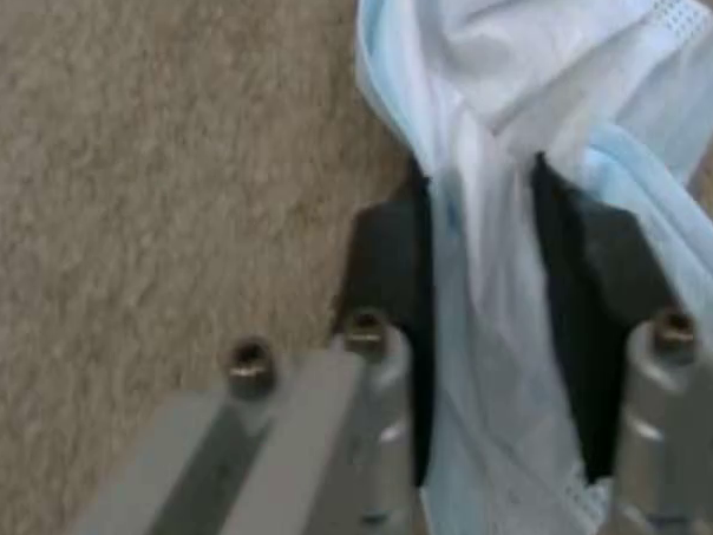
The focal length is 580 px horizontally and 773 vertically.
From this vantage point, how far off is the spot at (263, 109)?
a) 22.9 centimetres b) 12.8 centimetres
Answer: b) 12.8 centimetres
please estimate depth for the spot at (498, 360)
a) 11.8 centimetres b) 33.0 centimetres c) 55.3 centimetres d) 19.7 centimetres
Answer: a) 11.8 centimetres
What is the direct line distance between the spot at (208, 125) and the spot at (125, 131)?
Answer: 1.7 centimetres
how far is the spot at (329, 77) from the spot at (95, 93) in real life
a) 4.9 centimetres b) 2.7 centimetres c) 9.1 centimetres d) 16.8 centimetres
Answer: a) 4.9 centimetres
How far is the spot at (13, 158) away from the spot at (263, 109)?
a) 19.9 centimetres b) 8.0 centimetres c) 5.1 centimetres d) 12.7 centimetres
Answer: c) 5.1 centimetres
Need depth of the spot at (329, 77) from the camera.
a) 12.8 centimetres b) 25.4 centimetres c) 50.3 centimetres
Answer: a) 12.8 centimetres
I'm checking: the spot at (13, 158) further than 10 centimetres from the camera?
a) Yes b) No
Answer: a) Yes
